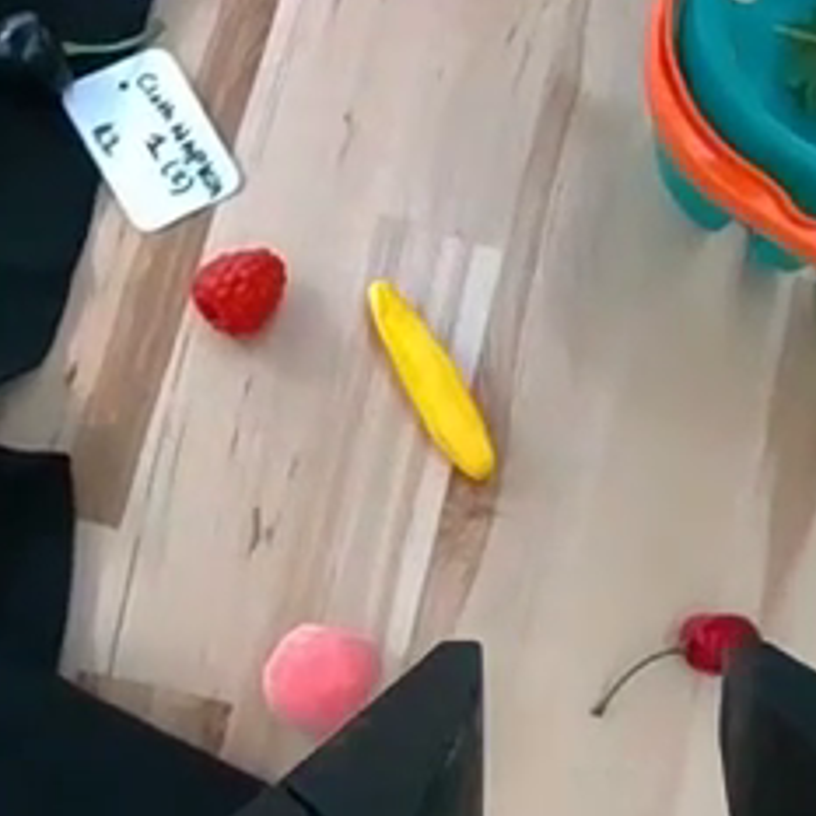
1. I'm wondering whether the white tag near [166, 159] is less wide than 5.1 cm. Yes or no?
yes
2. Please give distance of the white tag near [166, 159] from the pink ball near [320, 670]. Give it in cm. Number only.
16.1
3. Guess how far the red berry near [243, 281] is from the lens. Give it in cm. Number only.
32.4
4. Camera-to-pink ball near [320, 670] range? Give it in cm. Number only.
31.0
